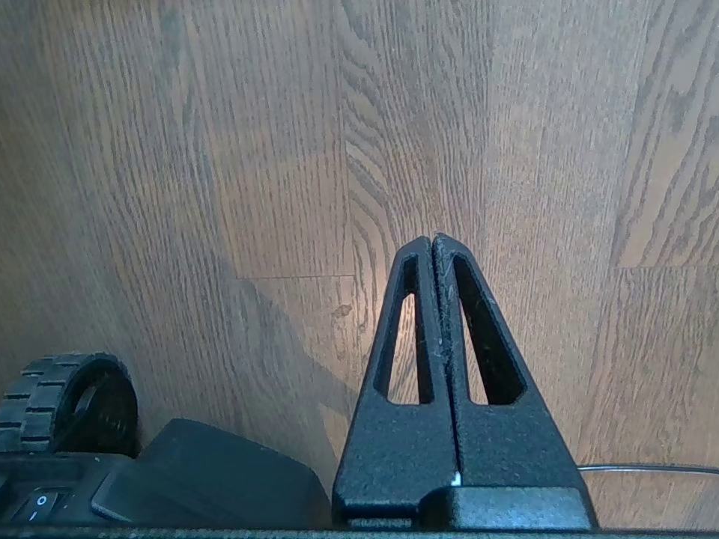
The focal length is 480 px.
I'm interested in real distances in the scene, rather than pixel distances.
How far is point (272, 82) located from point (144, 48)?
0.107 m

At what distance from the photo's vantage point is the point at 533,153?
16.20 inches

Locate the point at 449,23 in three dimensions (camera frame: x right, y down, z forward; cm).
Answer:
(7.2, -19.6, 37.9)

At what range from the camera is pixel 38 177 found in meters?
0.462

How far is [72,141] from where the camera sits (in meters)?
0.445

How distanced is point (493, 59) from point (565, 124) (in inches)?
3.27

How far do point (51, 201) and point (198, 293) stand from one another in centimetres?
15.6

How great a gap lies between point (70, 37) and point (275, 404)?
0.395 m

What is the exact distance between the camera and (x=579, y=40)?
37.4 centimetres

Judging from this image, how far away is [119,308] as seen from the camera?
0.513 m

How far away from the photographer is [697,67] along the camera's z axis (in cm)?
37.4

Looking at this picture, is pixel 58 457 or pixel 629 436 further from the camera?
pixel 629 436

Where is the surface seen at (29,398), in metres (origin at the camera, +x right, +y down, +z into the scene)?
(-0.287, 0.113, 0.437)

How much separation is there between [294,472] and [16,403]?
268 mm

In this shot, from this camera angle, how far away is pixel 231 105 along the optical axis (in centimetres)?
42.1

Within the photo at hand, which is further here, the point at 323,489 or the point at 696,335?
the point at 323,489

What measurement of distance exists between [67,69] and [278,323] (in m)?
0.288

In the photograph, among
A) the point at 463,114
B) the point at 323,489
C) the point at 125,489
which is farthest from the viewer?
the point at 323,489

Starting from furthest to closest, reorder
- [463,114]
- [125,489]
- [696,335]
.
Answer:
[696,335], [463,114], [125,489]

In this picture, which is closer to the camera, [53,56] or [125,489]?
[125,489]

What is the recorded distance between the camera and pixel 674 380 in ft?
1.603

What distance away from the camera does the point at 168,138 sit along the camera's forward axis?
437 mm

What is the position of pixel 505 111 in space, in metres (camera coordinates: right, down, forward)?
(0.124, -0.134, 0.401)
